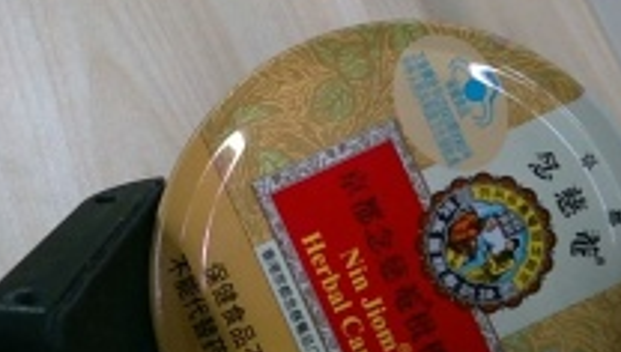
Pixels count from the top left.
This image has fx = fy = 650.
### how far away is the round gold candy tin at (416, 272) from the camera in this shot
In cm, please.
7.3

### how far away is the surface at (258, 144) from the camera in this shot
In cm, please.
7.5

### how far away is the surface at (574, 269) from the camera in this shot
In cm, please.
7.2

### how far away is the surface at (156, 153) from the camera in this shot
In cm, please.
18.4

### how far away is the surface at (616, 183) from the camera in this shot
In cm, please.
7.3

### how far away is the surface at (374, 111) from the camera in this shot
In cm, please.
7.4

